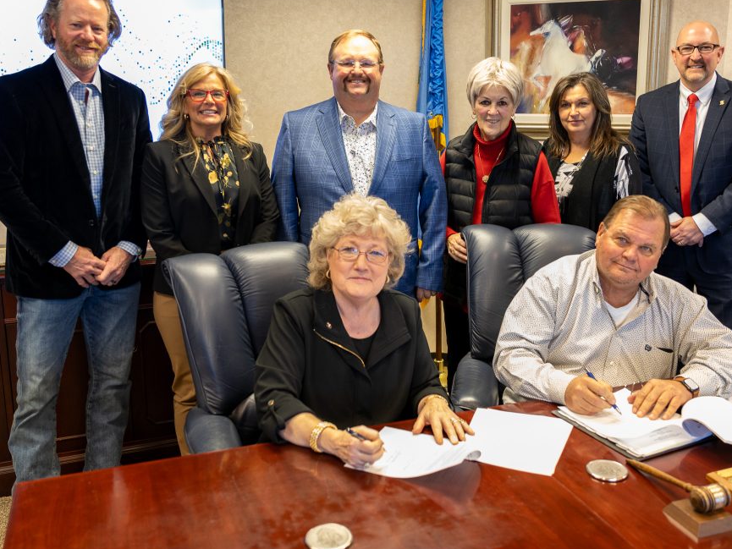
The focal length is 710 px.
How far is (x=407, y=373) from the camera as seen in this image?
5.70 ft

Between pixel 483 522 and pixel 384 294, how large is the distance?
28.8 inches

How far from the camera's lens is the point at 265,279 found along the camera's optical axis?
6.14 ft

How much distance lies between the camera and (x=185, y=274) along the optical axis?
179 cm

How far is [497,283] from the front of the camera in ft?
7.20

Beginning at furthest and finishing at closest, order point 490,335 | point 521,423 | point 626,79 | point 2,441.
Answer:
point 626,79, point 2,441, point 490,335, point 521,423

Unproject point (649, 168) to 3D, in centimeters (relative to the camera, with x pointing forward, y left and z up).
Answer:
(291, -116, 43)

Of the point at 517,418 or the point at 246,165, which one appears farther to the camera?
the point at 246,165

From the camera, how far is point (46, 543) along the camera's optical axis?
3.60ft

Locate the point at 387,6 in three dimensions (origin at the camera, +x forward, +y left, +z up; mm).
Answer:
(3653, -109, 1390)

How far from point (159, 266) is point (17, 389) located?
2.07ft

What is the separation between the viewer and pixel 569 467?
136 centimetres

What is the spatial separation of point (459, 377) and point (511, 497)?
0.78 metres

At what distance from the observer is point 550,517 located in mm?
1184

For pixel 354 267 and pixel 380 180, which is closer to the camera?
pixel 354 267

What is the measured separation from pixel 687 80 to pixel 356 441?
89.8 inches

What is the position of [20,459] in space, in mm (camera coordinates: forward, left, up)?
(2308, 1118, -600)

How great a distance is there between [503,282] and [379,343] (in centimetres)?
64

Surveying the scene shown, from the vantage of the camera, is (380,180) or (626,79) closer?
(380,180)

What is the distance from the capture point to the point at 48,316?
2.24 metres

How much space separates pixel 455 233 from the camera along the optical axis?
106 inches

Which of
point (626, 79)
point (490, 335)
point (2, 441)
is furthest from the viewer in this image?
point (626, 79)

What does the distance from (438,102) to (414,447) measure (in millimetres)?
2631
